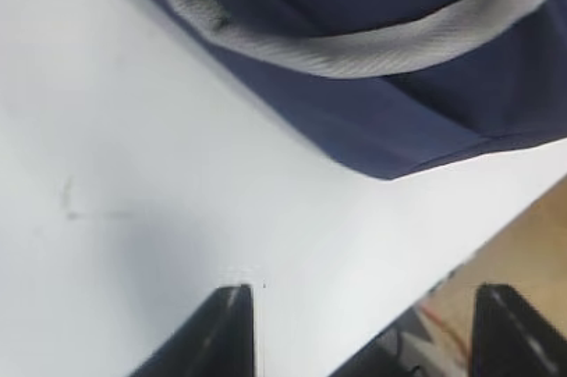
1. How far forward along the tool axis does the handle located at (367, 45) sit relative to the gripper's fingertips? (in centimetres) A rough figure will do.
about 12 centimeters
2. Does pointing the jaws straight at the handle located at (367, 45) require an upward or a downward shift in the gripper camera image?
up
